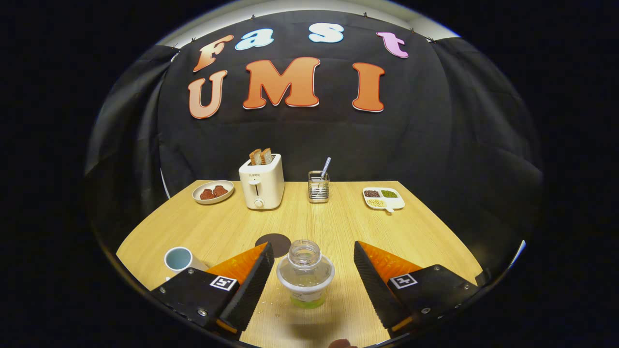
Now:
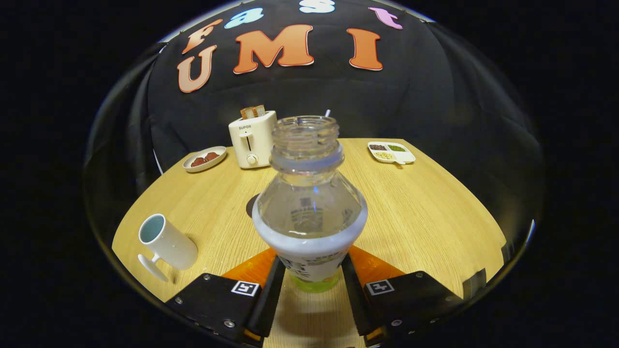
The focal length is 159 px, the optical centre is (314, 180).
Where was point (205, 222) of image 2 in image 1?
[219, 255]
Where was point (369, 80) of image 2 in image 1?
[369, 123]
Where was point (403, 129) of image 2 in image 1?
[399, 171]
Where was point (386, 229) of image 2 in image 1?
hidden
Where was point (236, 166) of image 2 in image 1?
[244, 205]
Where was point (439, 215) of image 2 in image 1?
[416, 258]
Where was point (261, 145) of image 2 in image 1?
[268, 192]
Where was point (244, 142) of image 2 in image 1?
[253, 188]
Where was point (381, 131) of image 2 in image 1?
[378, 173]
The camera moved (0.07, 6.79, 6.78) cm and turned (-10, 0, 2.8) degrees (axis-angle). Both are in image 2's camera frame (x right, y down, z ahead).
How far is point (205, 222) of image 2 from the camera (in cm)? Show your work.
Same point in image 1: (219, 255)
Lens distortion: too large to triangulate
Estimated depth ≈ 25.9 cm
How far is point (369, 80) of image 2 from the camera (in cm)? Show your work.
Same point in image 1: (369, 123)
Lens distortion: too large to triangulate
Estimated depth ≈ 48.2 cm
